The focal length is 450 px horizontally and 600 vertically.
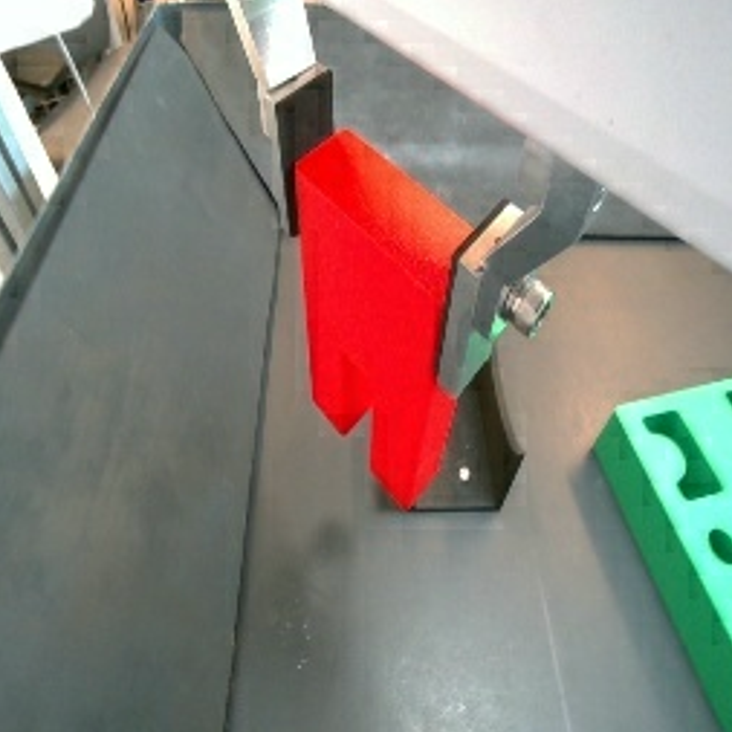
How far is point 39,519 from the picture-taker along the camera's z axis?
270 mm

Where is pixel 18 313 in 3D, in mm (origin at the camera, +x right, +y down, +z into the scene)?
(-237, -27, 300)

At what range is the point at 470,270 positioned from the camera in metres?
0.111

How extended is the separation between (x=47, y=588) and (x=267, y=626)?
15.6 cm

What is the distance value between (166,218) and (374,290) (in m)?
0.361

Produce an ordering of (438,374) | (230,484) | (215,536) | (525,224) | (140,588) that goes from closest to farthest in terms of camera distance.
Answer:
(525,224) → (438,374) → (140,588) → (215,536) → (230,484)

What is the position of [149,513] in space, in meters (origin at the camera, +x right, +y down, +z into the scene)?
(-0.158, 0.081, 0.323)

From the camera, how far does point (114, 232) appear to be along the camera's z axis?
0.382m

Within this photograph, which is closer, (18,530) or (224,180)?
(18,530)

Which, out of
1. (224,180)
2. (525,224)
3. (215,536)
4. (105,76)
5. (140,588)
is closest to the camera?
(525,224)

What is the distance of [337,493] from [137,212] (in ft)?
0.876

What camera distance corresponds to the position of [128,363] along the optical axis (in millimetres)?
352

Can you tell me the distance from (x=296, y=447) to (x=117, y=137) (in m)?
0.279

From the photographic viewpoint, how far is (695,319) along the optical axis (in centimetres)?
52.7

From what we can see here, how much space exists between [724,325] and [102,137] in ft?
2.220

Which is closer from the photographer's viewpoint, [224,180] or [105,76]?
[224,180]

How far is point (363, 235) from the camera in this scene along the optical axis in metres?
0.138

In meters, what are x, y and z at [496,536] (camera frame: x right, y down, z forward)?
(0.114, 0.112, 0.396)

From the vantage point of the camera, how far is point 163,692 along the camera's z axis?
290mm

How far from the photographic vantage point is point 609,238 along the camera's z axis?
591mm

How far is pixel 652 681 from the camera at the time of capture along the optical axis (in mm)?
345

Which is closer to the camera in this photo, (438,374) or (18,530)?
(438,374)

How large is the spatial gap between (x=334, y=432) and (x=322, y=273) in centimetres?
28.8
